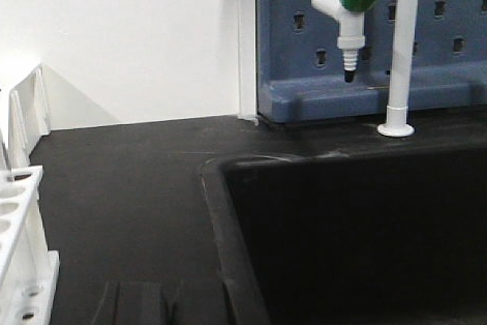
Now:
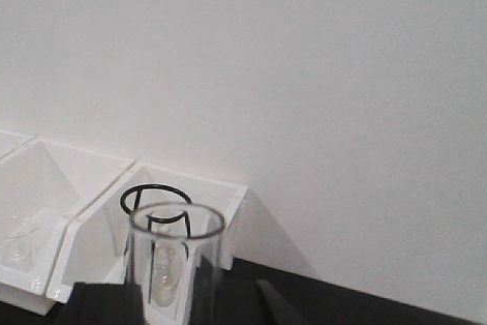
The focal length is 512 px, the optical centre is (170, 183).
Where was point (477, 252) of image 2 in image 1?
[213, 59]
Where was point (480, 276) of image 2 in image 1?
[222, 78]
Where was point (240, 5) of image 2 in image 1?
out of view
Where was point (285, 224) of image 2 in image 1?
[80, 85]
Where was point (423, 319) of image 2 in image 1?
[197, 121]
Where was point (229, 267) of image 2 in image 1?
[47, 134]
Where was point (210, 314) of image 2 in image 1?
on the gripper
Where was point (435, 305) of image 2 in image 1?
[204, 113]
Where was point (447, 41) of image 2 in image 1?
out of view
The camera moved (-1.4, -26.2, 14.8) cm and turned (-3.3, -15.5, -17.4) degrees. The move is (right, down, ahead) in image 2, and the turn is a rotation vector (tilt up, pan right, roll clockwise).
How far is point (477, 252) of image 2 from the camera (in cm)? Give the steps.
Match in image 1: (213, 59)
Lens distortion: small
Corrected for the turn = (213, 59) rotated by (3.3, 15.5, 17.4) degrees = (403, 60)
Shift in y = 60 − 252 = -192 px
Pixels from centre = 60 − 183 = -123 px
Depth = (focal length × move down − pixels from centre × move ahead) / shift = (512 × (-26.2) − (-123) × 14.8) / (-192) = (-13414.4 − (-1820.4)) / (-192) = -11594 / (-192) = 60.4 cm
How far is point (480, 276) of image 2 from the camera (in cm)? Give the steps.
Match in image 1: (222, 78)
Lens distortion: small
Corrected for the turn = (222, 78) rotated by (3.3, 15.5, 17.4) degrees = (407, 82)
Shift in y = 82 − 276 = -194 px
Pixels from centre = 82 − 183 = -101 px
Depth = (focal length × move down − pixels from centre × move ahead) / shift = (512 × (-26.2) − (-101) × 14.8) / (-194) = (-13414.4 − (-1494.8)) / (-194) = -11919.6 / (-194) = 61.4 cm
